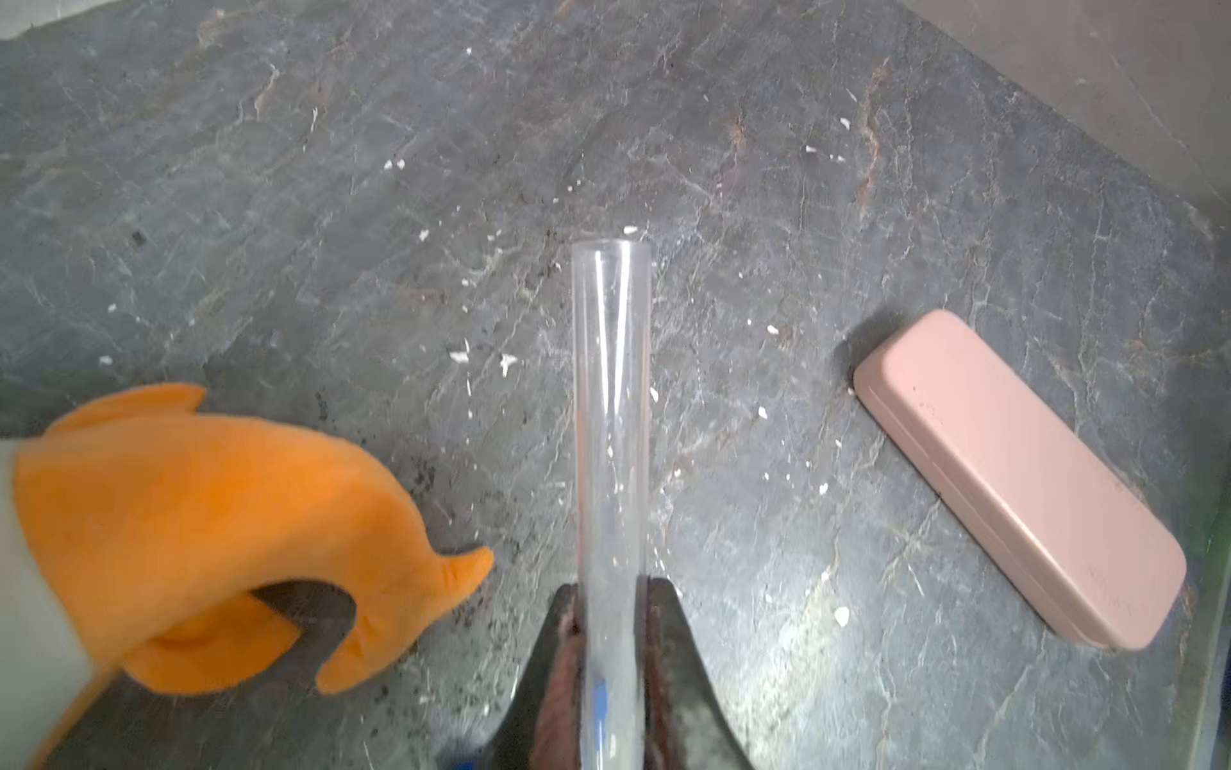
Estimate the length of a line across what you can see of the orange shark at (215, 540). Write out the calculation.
Physical span ≈ 11.7 cm
Edge pixels: (175, 384), (250, 676)
Apparent span = √((250 − 175)² + (676 − 384)²) = 301 px
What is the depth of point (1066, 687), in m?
0.209
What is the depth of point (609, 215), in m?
0.274
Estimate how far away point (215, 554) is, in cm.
14.2
